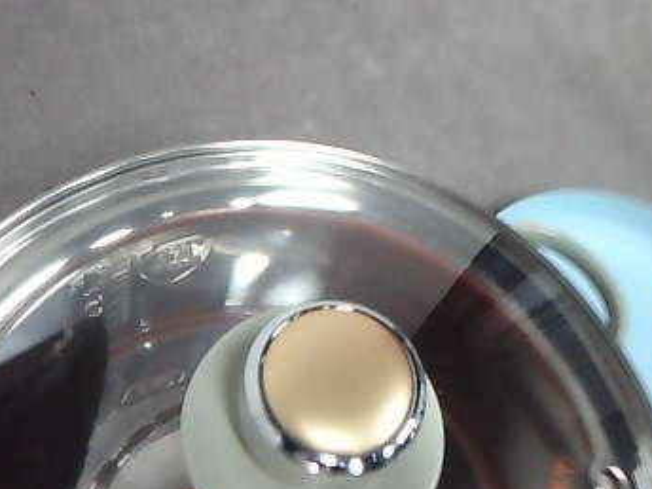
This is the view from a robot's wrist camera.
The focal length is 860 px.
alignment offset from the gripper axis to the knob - left by 0.014 m and down by 0.054 m
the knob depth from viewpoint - 0.214 m
